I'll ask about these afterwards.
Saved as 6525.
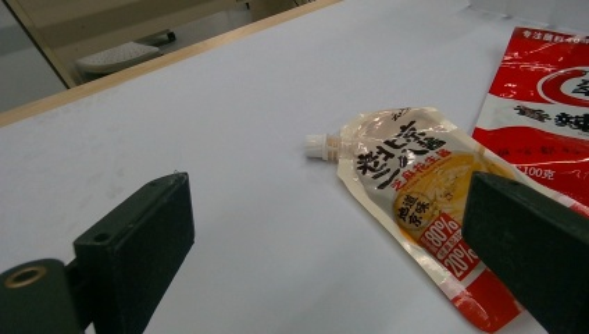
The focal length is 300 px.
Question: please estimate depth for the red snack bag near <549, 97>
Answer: around 25.5 cm

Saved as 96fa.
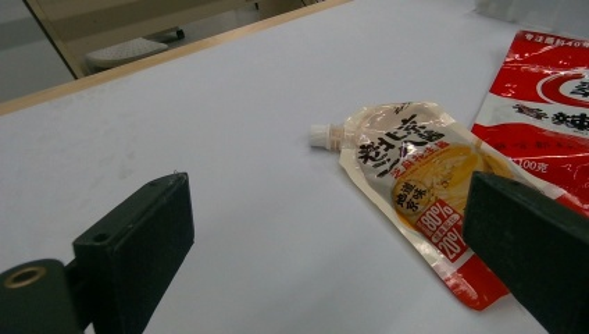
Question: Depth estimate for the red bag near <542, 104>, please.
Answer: around 25.7 cm

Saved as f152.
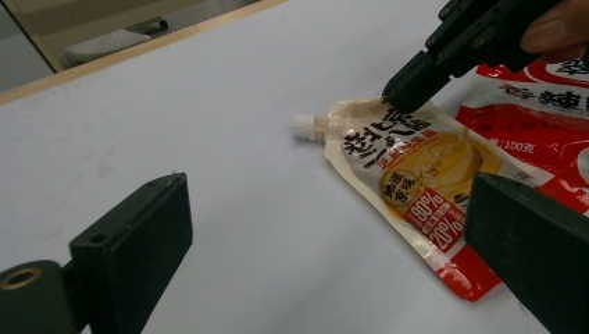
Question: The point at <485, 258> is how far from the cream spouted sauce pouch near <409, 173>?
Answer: around 10.1 cm

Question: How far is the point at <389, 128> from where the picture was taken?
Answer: around 22.0 cm

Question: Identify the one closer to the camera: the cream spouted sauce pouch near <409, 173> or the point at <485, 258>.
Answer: the point at <485, 258>

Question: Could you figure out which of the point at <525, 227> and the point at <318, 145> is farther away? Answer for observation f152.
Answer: the point at <318, 145>

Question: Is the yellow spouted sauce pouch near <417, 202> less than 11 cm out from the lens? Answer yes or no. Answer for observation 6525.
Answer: no

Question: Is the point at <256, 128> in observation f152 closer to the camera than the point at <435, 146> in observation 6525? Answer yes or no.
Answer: no

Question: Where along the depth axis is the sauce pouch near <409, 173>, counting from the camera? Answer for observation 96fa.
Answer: around 19.9 cm

